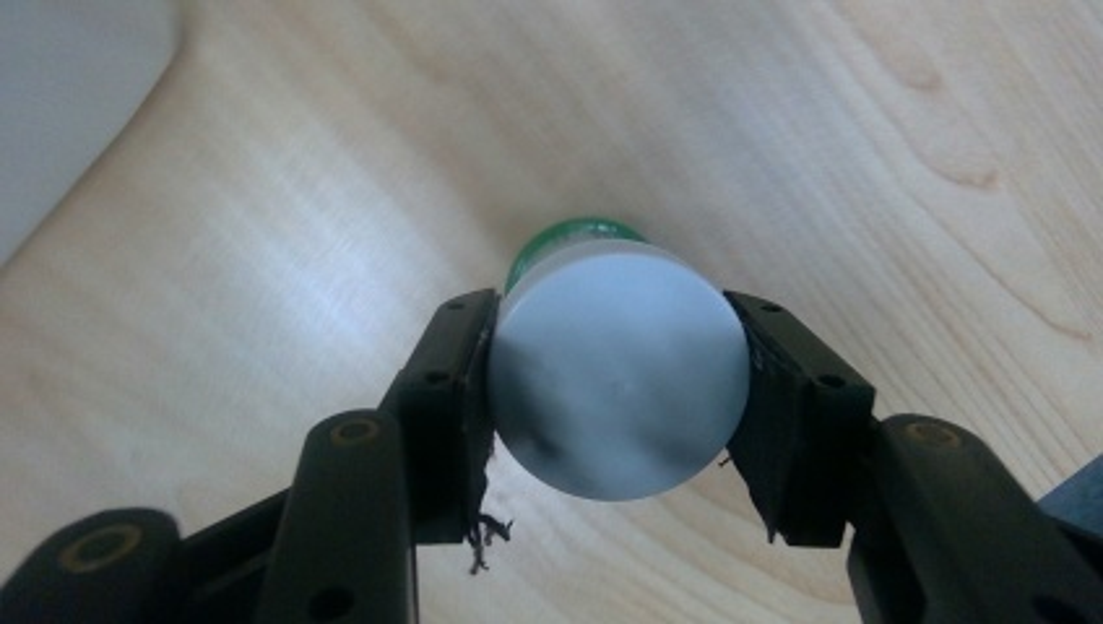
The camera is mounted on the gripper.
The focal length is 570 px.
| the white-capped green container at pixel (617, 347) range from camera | 8 centimetres |
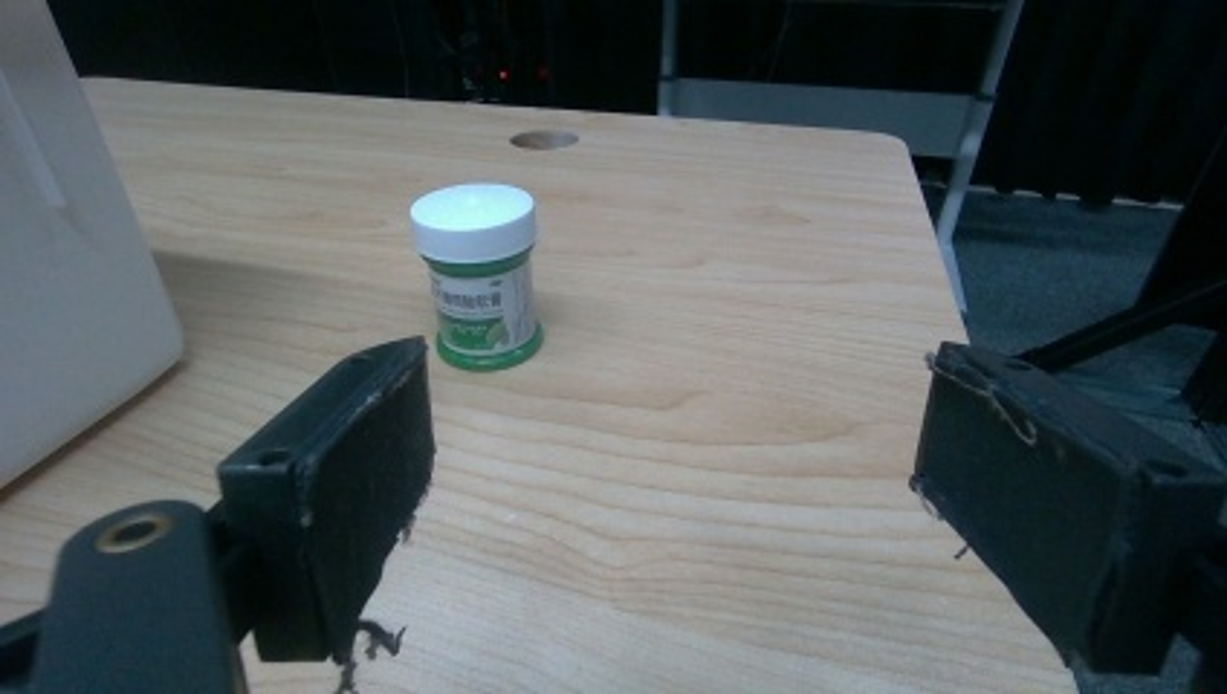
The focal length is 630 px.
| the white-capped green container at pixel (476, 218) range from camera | 19 centimetres |
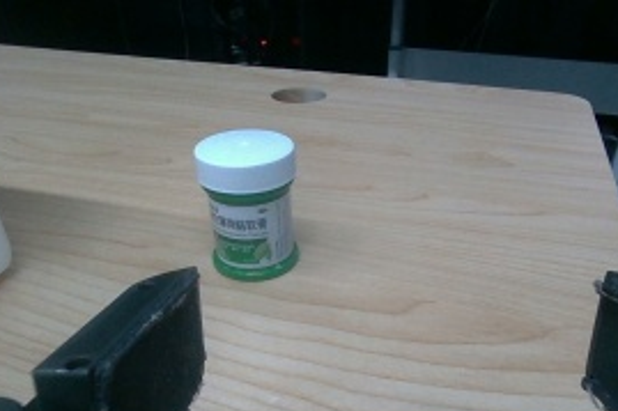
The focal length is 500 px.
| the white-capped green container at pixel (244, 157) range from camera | 19 centimetres |
